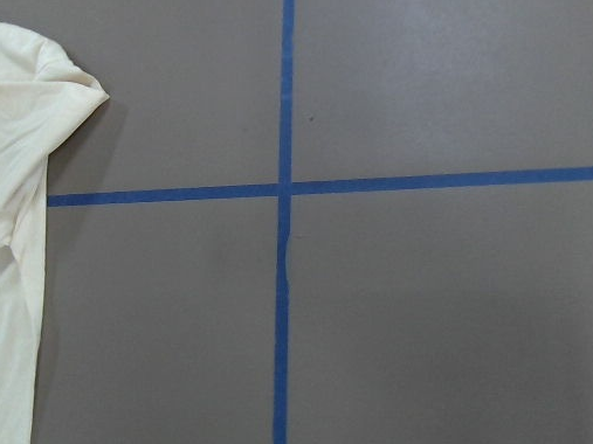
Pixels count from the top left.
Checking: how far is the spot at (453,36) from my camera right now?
~16.3 inches.
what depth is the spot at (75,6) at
~19.6 inches.
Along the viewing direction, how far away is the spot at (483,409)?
~13.7 inches.
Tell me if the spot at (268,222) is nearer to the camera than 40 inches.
Yes.
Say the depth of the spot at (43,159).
~17.8 inches.
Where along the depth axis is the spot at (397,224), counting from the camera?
~15.3 inches.
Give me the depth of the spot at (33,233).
~17.5 inches.
